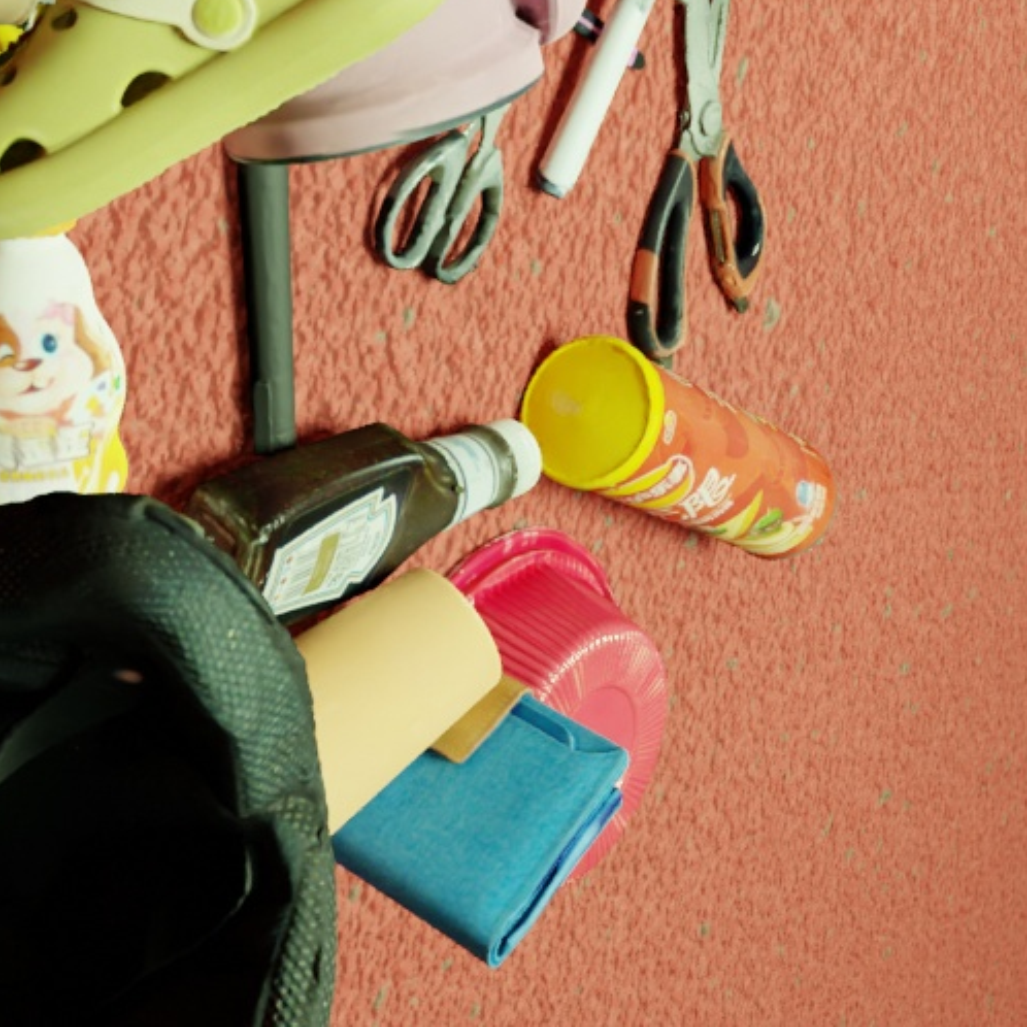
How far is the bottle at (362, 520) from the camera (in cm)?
78.1
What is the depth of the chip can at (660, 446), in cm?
94.1
